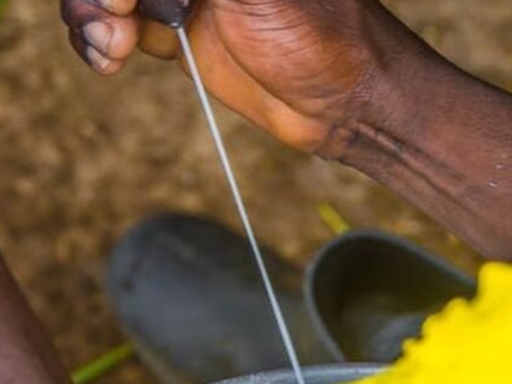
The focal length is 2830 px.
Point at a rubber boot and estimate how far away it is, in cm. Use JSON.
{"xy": [203, 302], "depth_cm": 162.6}
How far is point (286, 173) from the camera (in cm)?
170.2
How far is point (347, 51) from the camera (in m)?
1.210
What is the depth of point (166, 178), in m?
1.699
